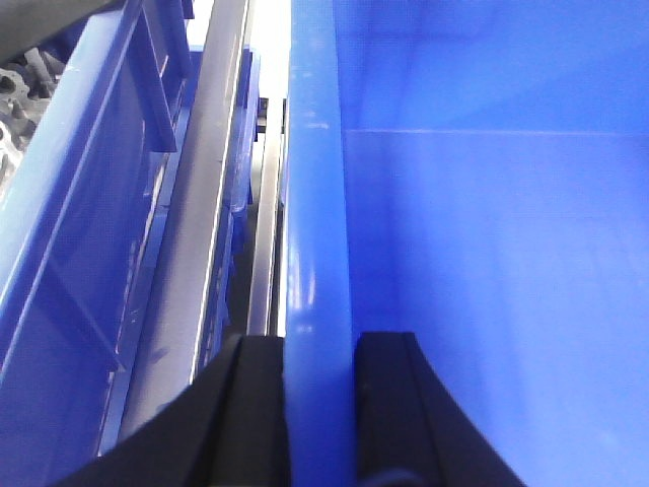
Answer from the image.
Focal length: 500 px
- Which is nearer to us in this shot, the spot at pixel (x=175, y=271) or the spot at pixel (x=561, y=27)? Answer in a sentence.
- That's the spot at pixel (x=561, y=27).
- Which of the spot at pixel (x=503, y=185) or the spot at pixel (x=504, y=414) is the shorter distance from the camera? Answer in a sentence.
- It's the spot at pixel (x=504, y=414).
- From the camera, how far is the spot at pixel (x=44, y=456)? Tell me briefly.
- 22.0 cm from the camera.
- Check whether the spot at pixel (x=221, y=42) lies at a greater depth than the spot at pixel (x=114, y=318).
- yes
